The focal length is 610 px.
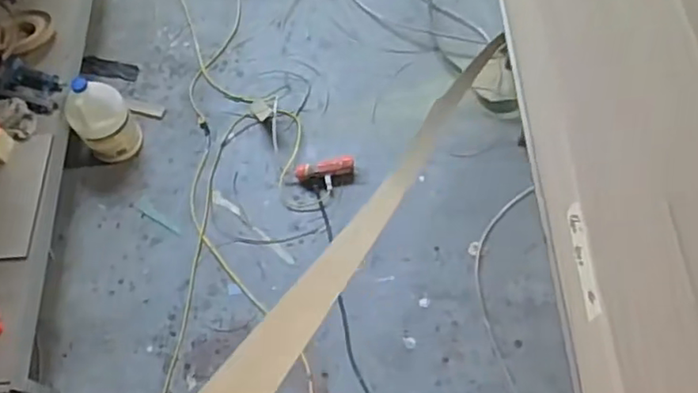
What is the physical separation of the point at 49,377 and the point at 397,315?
85.7 cm

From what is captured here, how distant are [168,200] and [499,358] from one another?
96.0 cm

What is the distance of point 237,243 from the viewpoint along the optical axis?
162.1 centimetres

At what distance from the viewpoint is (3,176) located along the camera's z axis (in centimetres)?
144.2

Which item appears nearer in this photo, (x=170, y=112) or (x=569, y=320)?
(x=569, y=320)

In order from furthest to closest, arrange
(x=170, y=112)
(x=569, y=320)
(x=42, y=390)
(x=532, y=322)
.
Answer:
(x=170, y=112) → (x=532, y=322) → (x=42, y=390) → (x=569, y=320)

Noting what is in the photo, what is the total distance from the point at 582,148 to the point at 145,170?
1239mm

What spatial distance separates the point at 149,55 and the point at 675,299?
161.0 centimetres

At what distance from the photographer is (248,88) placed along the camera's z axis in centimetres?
182.9

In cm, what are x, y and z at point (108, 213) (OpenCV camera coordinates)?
(-66.5, 4.4, 164.2)

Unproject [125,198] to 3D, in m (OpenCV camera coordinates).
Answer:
(-0.628, 0.003, 1.670)

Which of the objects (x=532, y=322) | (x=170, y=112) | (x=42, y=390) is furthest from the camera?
(x=170, y=112)

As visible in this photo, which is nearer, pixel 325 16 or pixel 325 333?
pixel 325 333

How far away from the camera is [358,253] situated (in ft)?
2.420

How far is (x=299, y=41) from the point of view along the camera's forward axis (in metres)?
1.888

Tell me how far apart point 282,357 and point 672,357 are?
0.541m

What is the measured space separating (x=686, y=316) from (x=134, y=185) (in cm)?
138.3

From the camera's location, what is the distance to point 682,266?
2.683ft

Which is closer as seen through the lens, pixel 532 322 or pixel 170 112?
pixel 532 322

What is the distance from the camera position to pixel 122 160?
5.685 ft

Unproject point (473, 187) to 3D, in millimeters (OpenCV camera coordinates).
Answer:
(330, -27, 1637)

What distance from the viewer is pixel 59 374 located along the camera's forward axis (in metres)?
1.460

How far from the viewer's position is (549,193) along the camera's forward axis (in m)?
0.912
